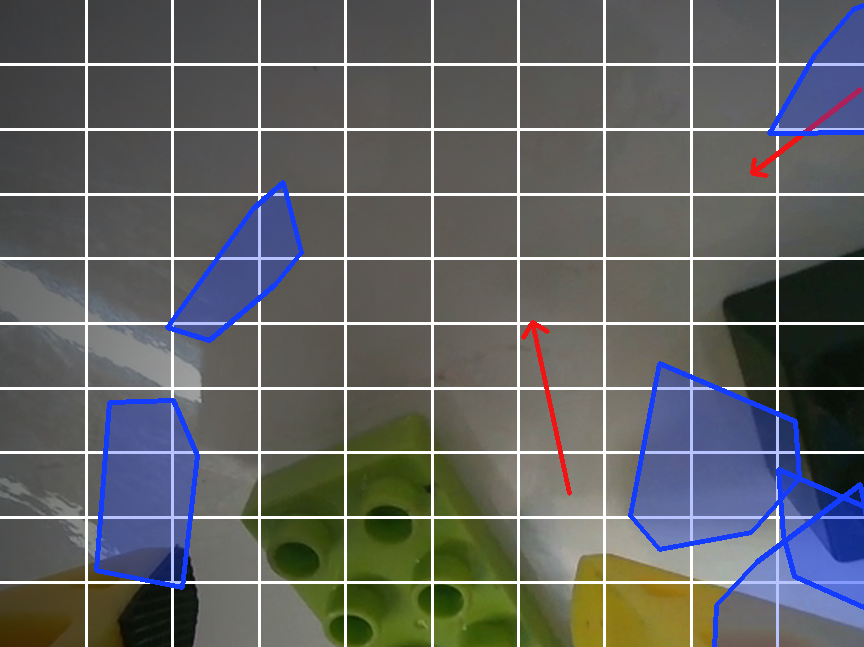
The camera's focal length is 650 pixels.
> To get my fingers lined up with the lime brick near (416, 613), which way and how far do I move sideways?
0.6 cm to the right
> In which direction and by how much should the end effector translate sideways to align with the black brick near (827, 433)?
5.0 cm to the right
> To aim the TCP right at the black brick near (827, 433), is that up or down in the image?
up
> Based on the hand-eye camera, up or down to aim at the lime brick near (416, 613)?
down
